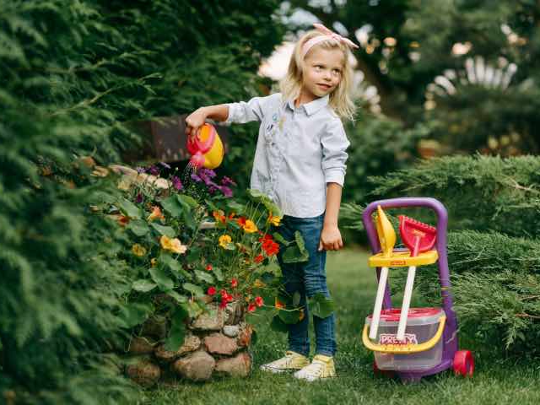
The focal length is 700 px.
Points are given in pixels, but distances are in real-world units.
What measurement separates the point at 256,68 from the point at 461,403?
2.94 m

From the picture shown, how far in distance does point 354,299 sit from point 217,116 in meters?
2.60

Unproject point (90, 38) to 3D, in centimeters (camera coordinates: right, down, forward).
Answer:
(-69, -63, 268)

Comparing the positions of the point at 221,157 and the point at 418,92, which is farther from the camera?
the point at 418,92

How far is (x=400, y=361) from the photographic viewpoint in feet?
9.24

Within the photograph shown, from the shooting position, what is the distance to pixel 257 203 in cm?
314

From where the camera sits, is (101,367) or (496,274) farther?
(496,274)

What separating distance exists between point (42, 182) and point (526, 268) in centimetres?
216

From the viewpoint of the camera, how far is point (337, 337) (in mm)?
3906

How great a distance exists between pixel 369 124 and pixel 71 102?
8590 millimetres

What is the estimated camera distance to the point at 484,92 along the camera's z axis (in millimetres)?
9179

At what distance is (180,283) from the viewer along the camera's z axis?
2.78 m

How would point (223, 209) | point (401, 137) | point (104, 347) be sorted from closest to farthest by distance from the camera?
point (104, 347) < point (223, 209) < point (401, 137)

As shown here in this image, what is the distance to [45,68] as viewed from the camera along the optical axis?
2.07 metres

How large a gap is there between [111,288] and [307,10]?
33.0ft

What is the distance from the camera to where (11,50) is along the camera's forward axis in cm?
187

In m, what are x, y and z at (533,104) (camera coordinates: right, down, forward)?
(3.13, -1.17, 8.33)

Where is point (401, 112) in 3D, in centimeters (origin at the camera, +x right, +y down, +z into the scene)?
(216, -148, 1154)

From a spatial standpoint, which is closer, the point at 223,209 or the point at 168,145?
the point at 223,209

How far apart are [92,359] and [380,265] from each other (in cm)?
116

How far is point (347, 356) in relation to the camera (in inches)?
134

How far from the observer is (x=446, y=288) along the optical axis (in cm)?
291

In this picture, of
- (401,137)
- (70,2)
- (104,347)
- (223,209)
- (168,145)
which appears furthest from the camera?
(401,137)
